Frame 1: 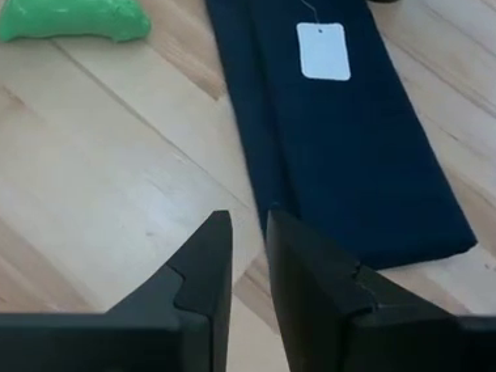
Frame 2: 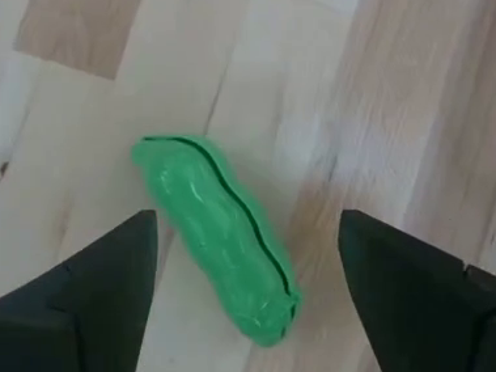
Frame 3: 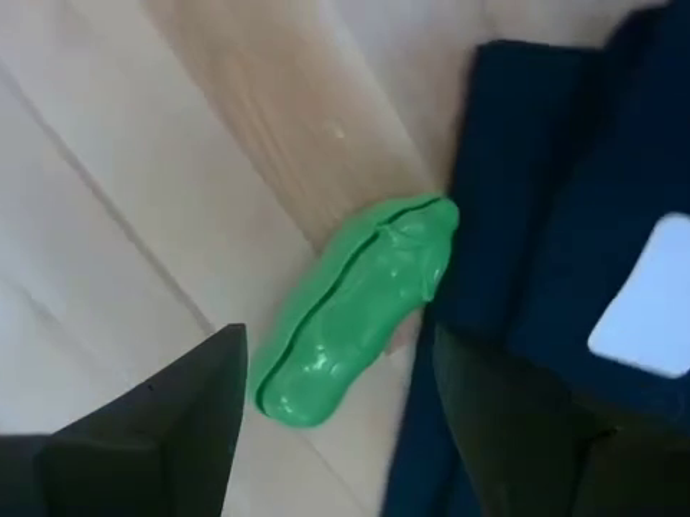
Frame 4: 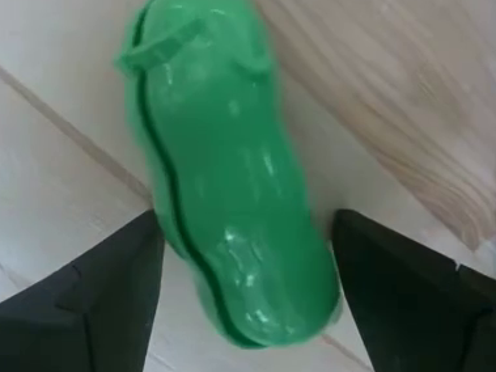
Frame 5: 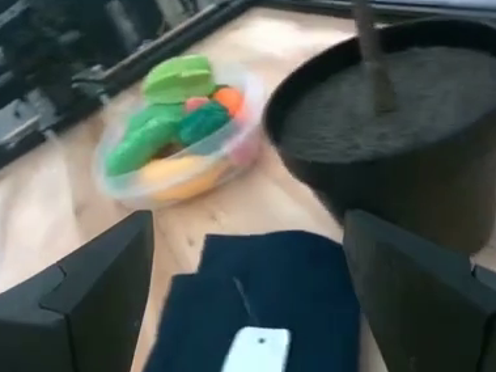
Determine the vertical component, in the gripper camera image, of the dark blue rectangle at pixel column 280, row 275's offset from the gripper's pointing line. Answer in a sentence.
The up/down move of the end effector in its own frame that lines it up with the dark blue rectangle at pixel column 280, row 275 is 96 millimeters down.
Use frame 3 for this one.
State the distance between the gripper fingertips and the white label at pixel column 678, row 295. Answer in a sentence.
The distance from the fingertips to the white label at pixel column 678, row 295 is 117 millimeters.
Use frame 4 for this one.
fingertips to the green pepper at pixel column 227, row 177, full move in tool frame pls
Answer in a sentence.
The fingertips will meet the green pepper at pixel column 227, row 177 after a gripper-frame move of 7 millimeters left, 21 millimeters up and 16 millimeters back.
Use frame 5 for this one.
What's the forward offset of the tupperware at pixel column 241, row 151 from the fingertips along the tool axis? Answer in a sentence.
Only counting the approach direction, the tupperware at pixel column 241, row 151 is forward of the fingertip plane by 241 millimeters.
